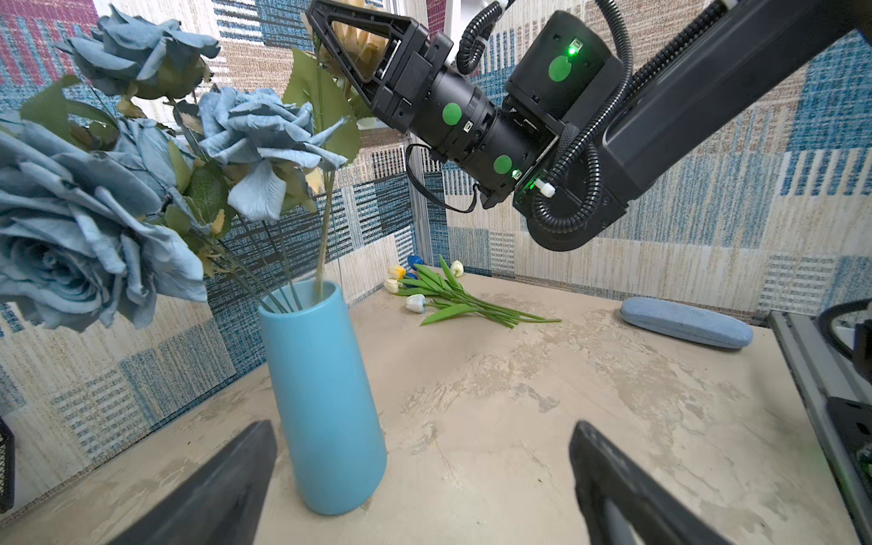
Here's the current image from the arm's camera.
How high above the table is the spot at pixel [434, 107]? Its height is 348 millimeters.
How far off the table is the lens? It's 329 millimeters up.
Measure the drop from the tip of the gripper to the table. The drop is 249 millimeters.
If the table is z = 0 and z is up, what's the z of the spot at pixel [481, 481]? It's 0 millimeters up.
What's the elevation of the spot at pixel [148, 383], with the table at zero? Its height is 53 millimeters.
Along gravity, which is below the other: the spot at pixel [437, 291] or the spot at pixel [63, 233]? The spot at pixel [437, 291] is lower.
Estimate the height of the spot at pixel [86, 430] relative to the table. Its height is 34 millimeters.
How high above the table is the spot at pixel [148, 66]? Its height is 390 millimeters.
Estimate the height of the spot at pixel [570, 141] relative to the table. It's 312 millimeters up.
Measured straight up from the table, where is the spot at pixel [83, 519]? It's 0 millimeters up.
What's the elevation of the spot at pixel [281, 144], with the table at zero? It's 336 millimeters up.
